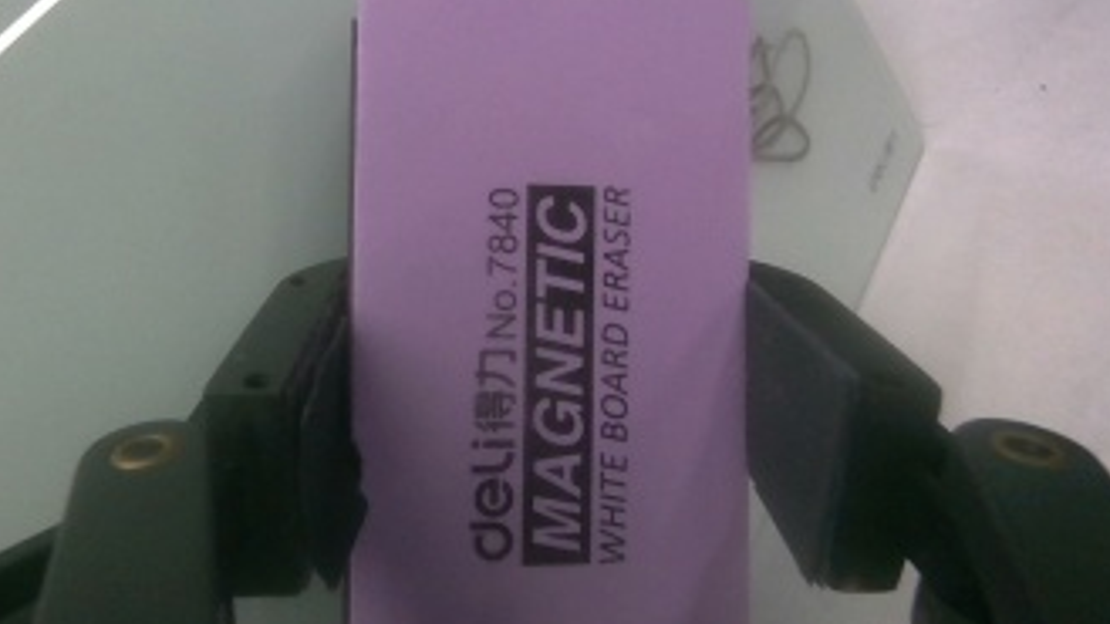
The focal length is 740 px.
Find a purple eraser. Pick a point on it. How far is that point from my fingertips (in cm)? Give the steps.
Where the fingertips would meet: at (531, 318), depth ≈ 11.4 cm
Purple eraser: at (551, 247), depth ≈ 8.1 cm
Ahead = object depth − fingertip depth = 8.1 − 11.4 = -3.3 cm
Right of the fingertips ≈ -0.1 cm
Down from the fingertips ≈ -1.0 cm
Distance = √(ahead² + right² + down²) = √((-3.3)² + (-0.1)² + (-1.0)²) = 3.4 cm
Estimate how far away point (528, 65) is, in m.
0.08
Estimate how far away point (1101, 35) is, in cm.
21.6
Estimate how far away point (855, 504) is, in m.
0.07
